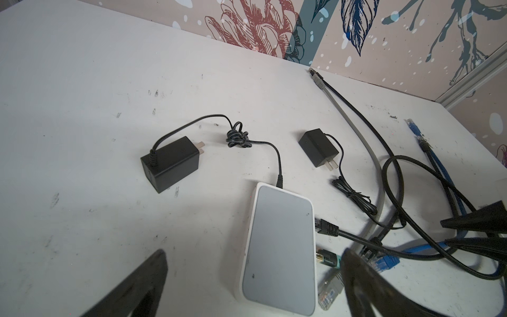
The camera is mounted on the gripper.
[request] Does dragging the blue plug near [384, 260] rightward take it away from the middle of the image? Answer in JSON.
[reply] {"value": "yes"}
[request] Were the wrist camera rolled upside down about its lens axis, would the switch near [283, 247] show up to the left or right of the blue plug near [384, 260]? Answer in JSON.
[reply] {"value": "right"}
